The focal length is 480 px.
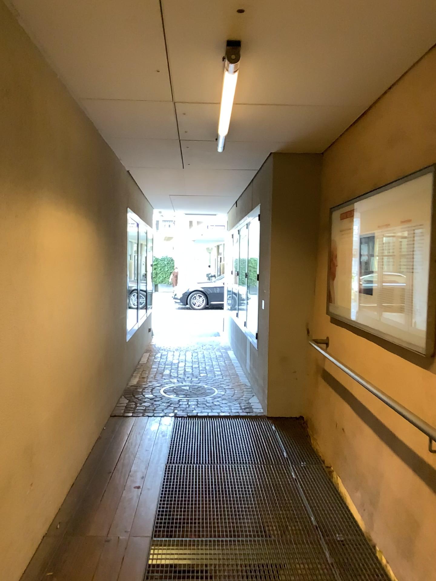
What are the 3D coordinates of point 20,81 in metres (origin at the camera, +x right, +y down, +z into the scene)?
(-0.90, -0.94, 2.21)

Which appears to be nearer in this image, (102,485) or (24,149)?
(24,149)

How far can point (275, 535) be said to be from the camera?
8.91ft

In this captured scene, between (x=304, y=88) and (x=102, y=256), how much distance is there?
2.20 meters

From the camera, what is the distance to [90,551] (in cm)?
252

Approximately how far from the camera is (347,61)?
8.20 ft

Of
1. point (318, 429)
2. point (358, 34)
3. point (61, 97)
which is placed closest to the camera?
point (358, 34)

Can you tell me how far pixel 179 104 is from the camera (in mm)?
3191

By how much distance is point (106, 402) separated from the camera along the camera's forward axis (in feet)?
14.8

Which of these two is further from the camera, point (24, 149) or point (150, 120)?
point (150, 120)

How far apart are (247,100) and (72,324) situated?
6.02ft

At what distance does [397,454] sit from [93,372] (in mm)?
2345

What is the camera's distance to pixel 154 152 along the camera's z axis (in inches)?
184

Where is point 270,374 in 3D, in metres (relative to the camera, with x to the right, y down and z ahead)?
(0.50, 0.84, 4.76)

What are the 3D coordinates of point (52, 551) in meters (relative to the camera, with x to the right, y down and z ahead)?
(-0.86, 1.36, 2.51)

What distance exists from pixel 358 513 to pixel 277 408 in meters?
1.89

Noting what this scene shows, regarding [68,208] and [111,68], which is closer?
[111,68]

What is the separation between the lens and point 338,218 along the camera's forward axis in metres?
3.87

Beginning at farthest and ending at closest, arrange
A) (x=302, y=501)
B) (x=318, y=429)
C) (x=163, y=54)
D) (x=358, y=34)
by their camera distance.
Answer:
(x=318, y=429), (x=302, y=501), (x=163, y=54), (x=358, y=34)

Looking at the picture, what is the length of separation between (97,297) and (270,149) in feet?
6.93

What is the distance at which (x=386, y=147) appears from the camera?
291 centimetres

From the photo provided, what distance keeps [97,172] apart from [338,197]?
1.97 meters

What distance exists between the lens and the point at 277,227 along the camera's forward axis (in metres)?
4.80
